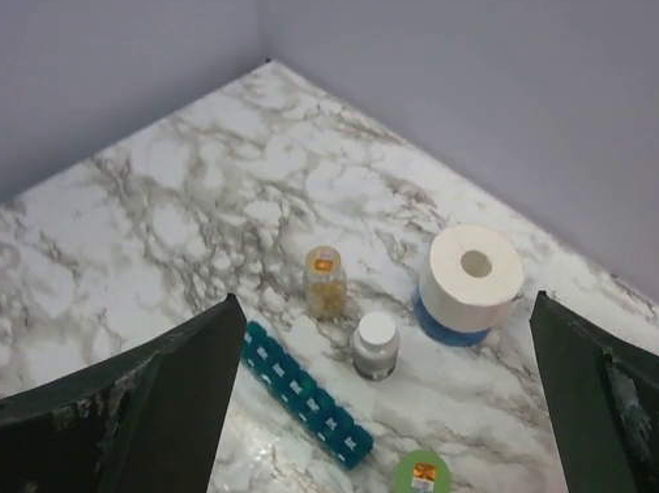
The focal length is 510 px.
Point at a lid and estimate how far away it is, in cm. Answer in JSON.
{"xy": [422, 484], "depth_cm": 42.7}
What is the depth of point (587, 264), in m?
0.72
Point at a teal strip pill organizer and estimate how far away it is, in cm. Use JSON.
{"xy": [291, 385], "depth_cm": 55.4}
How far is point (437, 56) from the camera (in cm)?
69.4
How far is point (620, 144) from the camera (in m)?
0.59
